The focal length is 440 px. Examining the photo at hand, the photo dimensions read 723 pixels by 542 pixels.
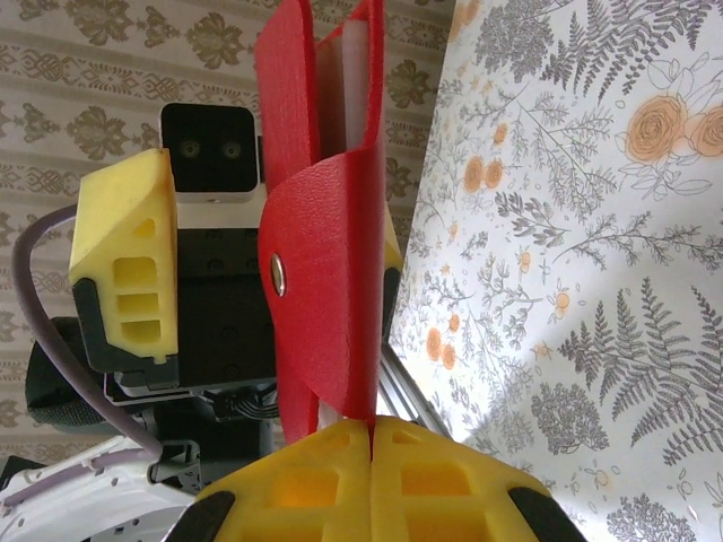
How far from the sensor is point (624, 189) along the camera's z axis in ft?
0.94

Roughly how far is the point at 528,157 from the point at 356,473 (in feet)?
1.23

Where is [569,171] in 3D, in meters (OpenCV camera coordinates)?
(0.157, -0.076, 0.337)

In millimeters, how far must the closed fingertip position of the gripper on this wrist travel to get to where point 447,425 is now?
421

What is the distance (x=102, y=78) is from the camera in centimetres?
55.7

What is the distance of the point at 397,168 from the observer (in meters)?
0.69

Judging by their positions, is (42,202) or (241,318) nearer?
(241,318)

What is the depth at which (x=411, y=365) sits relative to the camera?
591 mm

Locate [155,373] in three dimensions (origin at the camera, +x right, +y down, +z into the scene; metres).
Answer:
(-0.068, 0.034, 0.143)

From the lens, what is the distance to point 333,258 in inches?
3.23

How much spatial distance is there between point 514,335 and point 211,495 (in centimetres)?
35.8

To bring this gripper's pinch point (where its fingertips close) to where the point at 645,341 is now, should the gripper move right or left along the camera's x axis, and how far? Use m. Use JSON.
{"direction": "right", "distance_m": 0.168}

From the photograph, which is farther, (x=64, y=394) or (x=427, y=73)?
(x=427, y=73)

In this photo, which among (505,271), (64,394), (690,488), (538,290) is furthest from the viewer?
(505,271)

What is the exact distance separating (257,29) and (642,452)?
619 millimetres

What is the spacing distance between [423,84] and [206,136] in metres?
0.53

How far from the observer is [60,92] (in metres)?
0.55

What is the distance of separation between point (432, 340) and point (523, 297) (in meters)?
0.18

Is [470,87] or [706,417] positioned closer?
[706,417]

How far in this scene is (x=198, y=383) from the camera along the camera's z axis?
0.515 ft

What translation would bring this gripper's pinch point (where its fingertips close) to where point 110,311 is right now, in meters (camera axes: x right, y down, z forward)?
(-0.072, -0.024, 0.028)

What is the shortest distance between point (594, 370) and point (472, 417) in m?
0.17

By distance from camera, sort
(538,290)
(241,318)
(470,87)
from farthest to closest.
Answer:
(470,87) → (538,290) → (241,318)

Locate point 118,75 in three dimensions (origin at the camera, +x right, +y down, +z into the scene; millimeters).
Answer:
(-316, -251, 559)

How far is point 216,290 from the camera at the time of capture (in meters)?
0.17

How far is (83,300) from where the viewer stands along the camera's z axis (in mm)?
117

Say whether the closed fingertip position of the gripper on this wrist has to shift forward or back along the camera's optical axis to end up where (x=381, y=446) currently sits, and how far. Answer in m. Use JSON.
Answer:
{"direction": "back", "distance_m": 0.017}
